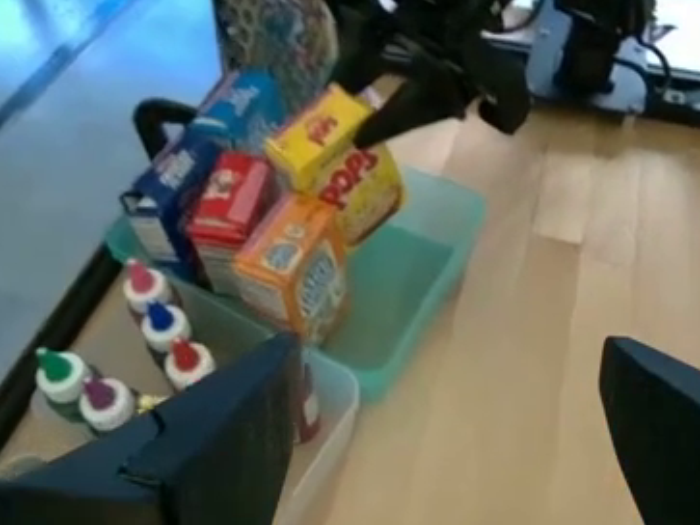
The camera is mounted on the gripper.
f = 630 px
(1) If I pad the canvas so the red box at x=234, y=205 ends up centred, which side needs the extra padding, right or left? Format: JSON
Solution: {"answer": "left"}
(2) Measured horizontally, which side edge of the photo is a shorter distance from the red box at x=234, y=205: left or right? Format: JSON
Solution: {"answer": "left"}
